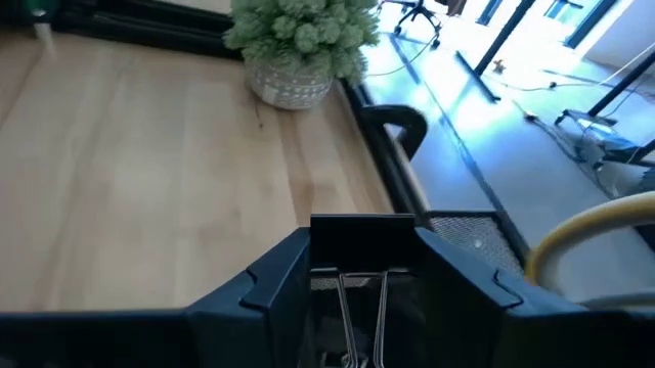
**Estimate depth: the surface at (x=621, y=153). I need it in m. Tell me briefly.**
About 2.42 metres from the camera.

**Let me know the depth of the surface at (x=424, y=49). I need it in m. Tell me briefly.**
Depth: 2.96 metres.

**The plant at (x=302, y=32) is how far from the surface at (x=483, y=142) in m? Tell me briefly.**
About 2.18 metres.

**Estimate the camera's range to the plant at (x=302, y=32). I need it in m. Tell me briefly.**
Close to 0.27 metres.

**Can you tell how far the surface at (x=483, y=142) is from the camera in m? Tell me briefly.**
Somewhere near 2.20 metres.

